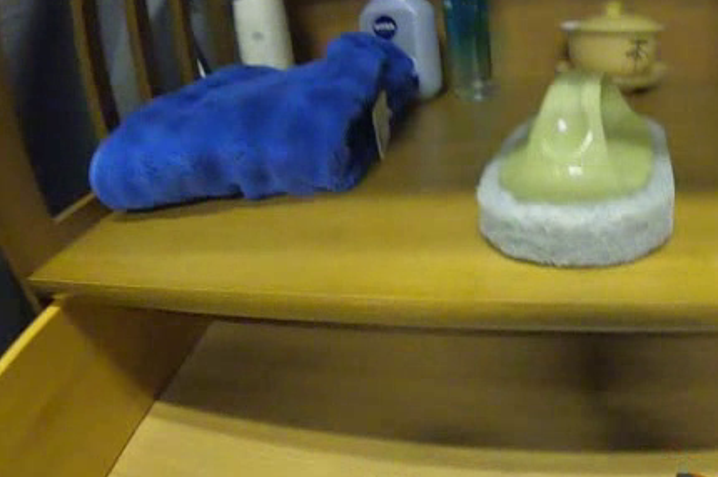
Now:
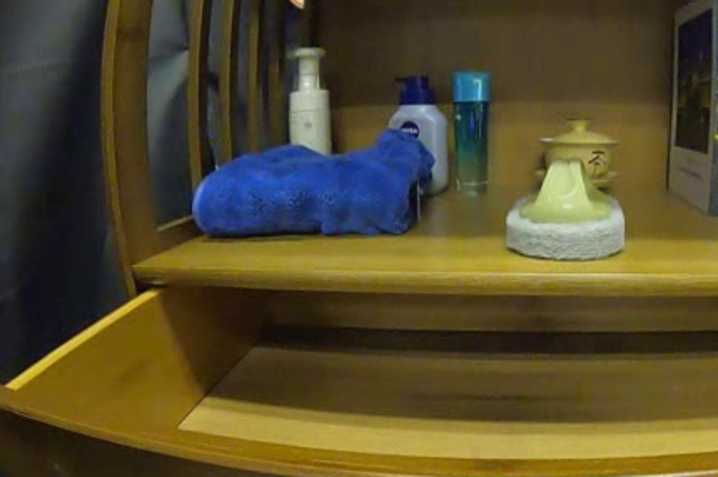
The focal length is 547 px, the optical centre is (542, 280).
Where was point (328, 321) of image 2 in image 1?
hidden
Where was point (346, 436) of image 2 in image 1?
[302, 471]
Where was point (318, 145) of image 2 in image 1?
[272, 58]
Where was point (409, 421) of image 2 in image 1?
[380, 448]
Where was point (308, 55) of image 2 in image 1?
out of view
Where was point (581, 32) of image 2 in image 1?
out of view
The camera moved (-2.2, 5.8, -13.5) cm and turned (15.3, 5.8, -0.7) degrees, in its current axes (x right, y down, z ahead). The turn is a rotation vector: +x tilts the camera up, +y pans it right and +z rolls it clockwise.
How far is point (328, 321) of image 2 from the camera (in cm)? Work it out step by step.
Same point in image 1: hidden, so can't triangulate
Estimated depth ≈ 48.9 cm
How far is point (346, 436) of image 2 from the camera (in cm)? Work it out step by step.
Same point in image 1: (302, 471)
Lens distortion: too large to triangulate
Estimated depth ≈ 33.8 cm
